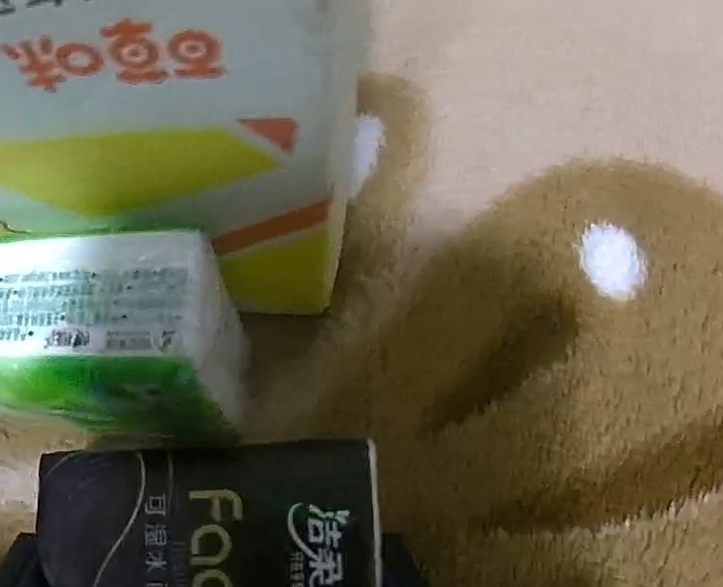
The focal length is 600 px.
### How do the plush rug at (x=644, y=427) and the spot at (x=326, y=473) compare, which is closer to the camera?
spot at (x=326, y=473)

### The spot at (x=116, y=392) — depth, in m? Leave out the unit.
0.078

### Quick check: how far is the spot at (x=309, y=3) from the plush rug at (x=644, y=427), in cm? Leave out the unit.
11.6

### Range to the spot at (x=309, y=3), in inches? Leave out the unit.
2.2

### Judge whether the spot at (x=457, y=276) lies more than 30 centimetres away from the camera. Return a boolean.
false

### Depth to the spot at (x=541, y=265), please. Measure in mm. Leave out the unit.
141

